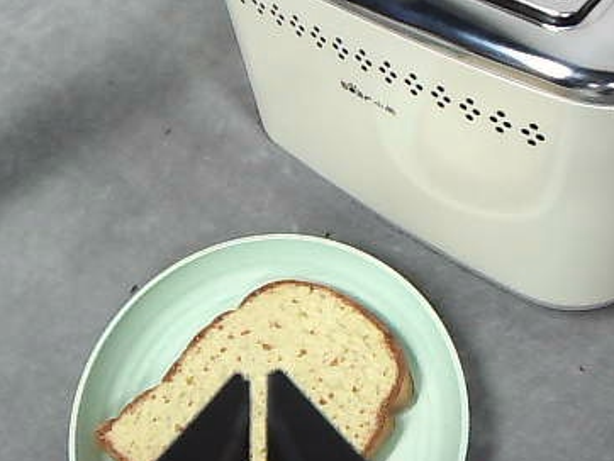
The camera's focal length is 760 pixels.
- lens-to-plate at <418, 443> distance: 15.1 in
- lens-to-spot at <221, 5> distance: 23.4 in
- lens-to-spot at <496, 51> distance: 11.1 in
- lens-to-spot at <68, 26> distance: 23.9 in
